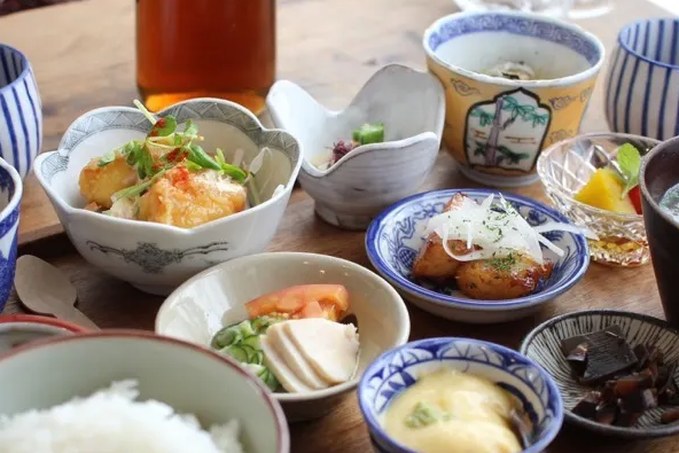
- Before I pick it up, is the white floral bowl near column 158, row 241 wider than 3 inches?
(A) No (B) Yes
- B
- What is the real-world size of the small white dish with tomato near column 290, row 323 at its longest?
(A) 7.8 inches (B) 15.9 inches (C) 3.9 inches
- C
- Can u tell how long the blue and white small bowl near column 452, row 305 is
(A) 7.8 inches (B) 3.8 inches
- B
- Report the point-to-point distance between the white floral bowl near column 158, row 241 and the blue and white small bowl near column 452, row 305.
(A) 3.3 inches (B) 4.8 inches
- B
